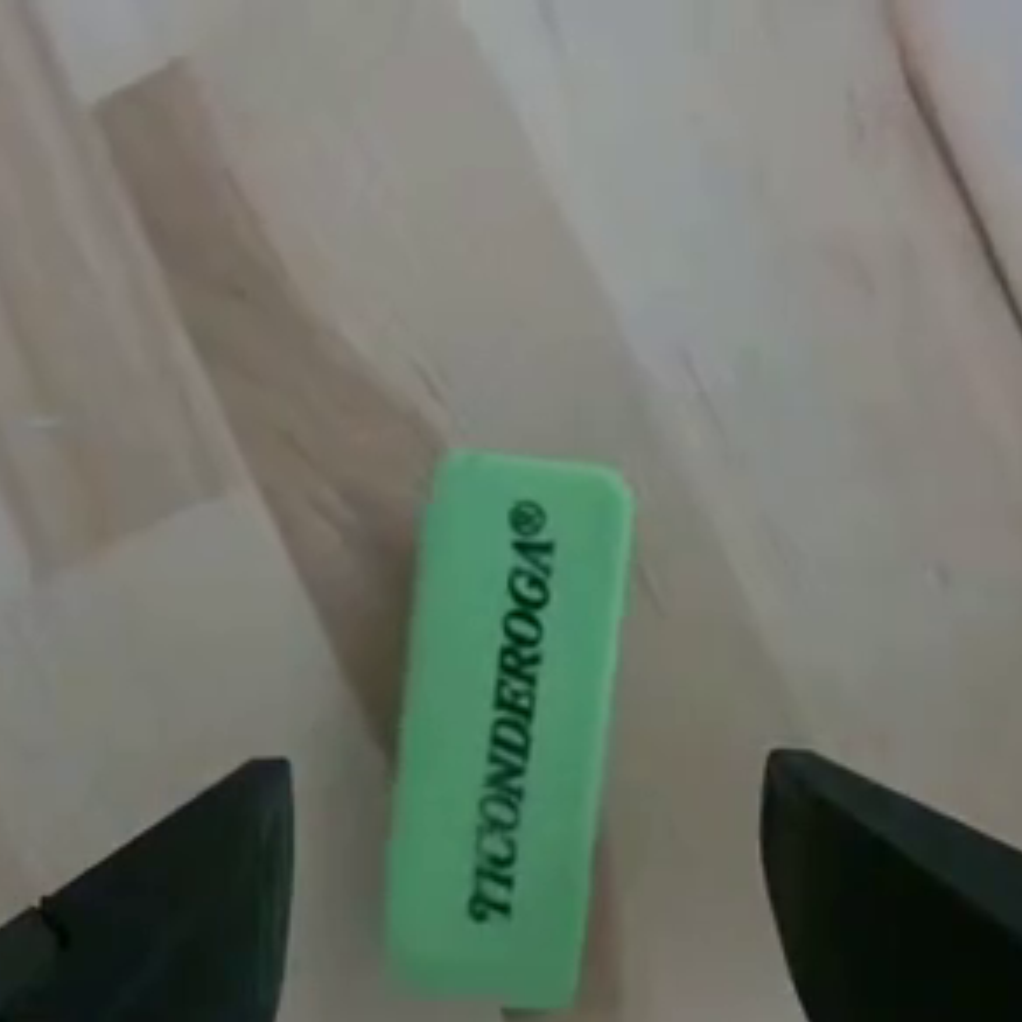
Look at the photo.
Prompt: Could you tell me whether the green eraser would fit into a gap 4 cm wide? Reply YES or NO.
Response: YES.

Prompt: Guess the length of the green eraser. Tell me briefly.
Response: Estimated 5.5 cm.

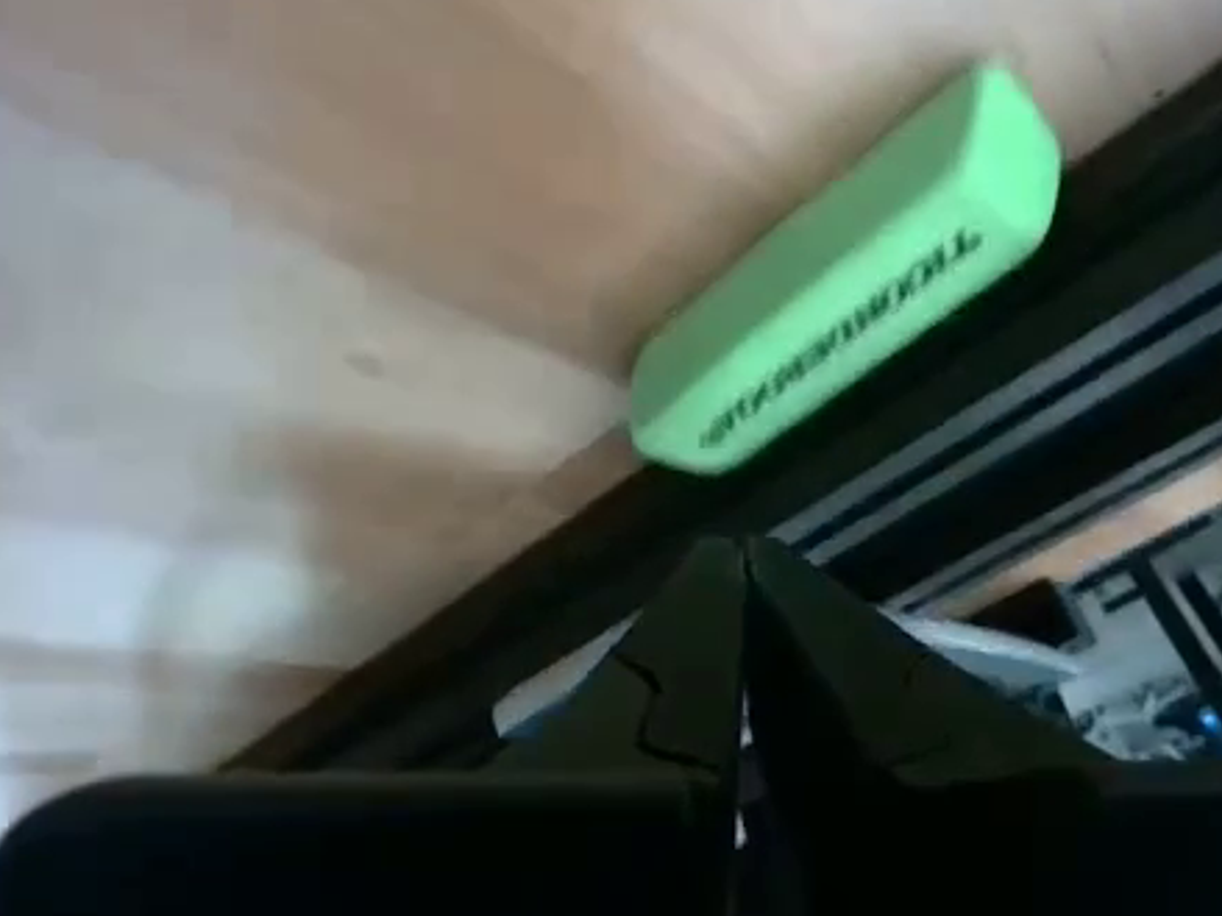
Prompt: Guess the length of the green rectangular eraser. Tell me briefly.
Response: Estimated 6.0 cm.

